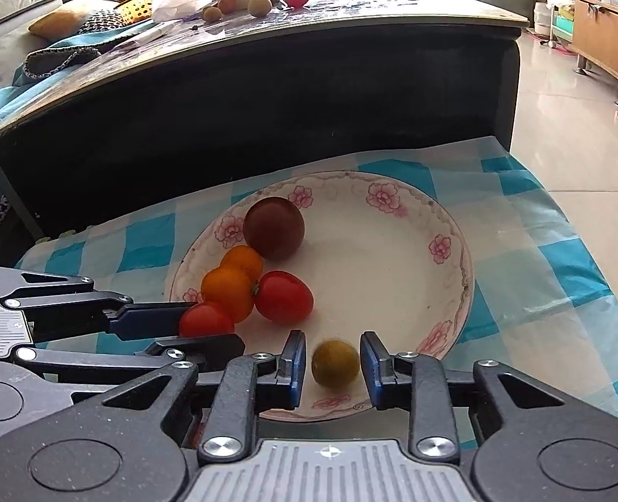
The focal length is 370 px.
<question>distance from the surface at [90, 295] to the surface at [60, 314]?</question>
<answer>I'd say 20mm.</answer>
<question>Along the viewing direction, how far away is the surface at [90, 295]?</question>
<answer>Approximately 153mm.</answer>
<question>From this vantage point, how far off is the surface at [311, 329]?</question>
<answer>I'd say 212mm.</answer>
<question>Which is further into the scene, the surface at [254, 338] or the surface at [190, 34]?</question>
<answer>The surface at [190, 34] is farther.</answer>
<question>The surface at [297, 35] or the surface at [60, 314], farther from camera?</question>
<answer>That would be the surface at [297, 35].</answer>
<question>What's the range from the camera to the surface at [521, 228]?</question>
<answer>I'd say 231mm.</answer>
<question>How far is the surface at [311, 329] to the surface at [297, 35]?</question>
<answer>Estimated: 211mm.</answer>
